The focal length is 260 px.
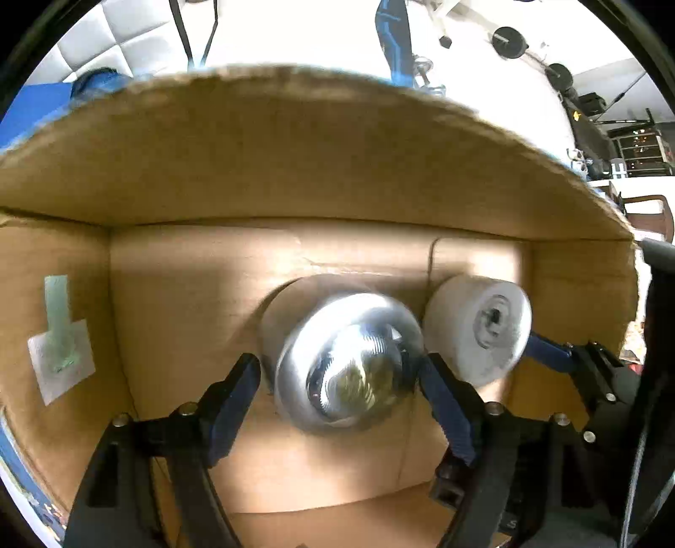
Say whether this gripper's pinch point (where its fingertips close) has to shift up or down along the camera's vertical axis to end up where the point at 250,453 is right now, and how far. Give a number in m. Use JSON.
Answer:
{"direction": "down", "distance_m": 0.086}

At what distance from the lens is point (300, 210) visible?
4.77 inches

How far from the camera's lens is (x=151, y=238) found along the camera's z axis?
0.377 feet

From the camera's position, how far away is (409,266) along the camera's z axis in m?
0.157

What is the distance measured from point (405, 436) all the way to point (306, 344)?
149 millimetres

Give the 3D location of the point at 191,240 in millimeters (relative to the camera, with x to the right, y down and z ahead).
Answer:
(-80, -24, 122)

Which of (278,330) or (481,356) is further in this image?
(481,356)

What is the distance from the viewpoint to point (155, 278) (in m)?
0.119

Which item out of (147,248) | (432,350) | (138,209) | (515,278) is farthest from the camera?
(515,278)

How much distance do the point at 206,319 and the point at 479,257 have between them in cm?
18.7

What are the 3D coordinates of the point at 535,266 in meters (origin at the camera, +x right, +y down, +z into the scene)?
(0.175, -0.016, 0.183)

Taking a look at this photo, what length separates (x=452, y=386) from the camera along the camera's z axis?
89 millimetres

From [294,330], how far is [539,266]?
0.702ft

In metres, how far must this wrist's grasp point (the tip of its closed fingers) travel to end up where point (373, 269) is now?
0.052

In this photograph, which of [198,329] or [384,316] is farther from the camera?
[198,329]

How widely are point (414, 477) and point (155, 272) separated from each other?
0.884ft

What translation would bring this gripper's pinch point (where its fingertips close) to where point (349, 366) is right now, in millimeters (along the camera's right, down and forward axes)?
(4, -4, -36)

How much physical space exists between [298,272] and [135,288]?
0.100 metres

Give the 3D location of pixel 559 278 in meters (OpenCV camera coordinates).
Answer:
(0.182, -0.006, 0.157)

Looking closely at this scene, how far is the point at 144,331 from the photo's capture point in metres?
0.121

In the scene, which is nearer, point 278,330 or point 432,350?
point 278,330

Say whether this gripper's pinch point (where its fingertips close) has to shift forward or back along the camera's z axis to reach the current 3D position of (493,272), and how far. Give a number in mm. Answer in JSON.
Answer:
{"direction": "forward", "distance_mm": 46}

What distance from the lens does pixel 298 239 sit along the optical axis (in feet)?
0.453

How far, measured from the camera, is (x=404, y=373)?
105mm

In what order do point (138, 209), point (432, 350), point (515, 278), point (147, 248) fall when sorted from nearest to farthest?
1. point (138, 209)
2. point (147, 248)
3. point (432, 350)
4. point (515, 278)

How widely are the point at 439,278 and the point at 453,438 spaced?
4.30 inches

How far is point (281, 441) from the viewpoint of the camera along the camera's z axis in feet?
0.500
